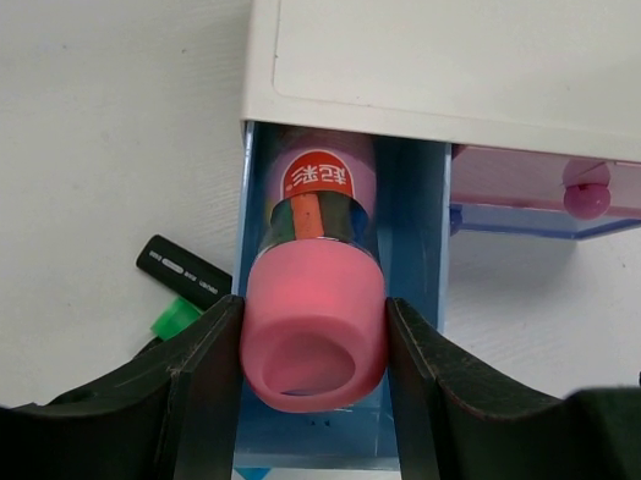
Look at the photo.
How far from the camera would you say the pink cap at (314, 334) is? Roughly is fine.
About 5 in.
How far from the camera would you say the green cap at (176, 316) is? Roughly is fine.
About 11 in.
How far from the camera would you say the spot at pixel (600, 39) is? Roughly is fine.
About 7 in.
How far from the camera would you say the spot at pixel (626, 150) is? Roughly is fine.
About 7 in.
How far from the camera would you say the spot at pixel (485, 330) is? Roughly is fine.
About 12 in.
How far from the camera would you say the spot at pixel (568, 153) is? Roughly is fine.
About 7 in.
